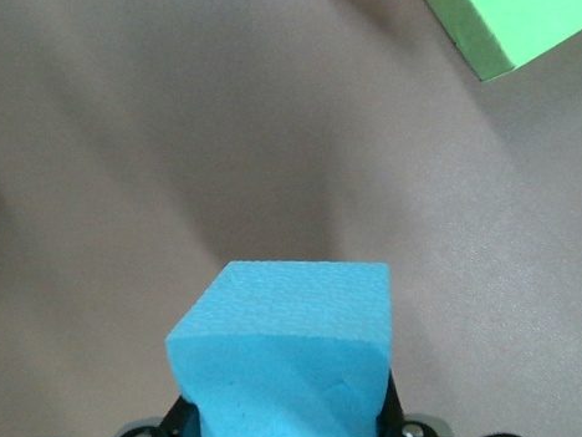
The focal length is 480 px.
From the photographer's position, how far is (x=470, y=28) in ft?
0.614

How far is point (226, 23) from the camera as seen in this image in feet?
0.803

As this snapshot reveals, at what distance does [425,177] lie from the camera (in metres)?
0.238

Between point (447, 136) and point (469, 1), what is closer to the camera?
point (469, 1)

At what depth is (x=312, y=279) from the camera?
0.497ft

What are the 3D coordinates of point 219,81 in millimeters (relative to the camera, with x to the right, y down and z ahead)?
(-37, -71, 251)

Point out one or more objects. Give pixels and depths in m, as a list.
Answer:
- light blue block [285, 380]: 0.122 m

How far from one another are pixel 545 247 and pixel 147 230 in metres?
0.211

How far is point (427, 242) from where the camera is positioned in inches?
9.58

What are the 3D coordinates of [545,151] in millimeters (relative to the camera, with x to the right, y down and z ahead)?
(124, -33, 225)

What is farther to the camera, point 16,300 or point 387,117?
point 16,300

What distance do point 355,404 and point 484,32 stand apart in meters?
0.143

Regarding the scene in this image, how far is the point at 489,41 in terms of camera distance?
0.178 m

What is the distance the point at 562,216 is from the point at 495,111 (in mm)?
62

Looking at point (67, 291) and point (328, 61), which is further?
point (67, 291)

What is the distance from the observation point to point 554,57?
8.56 inches

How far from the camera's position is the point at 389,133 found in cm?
23.8
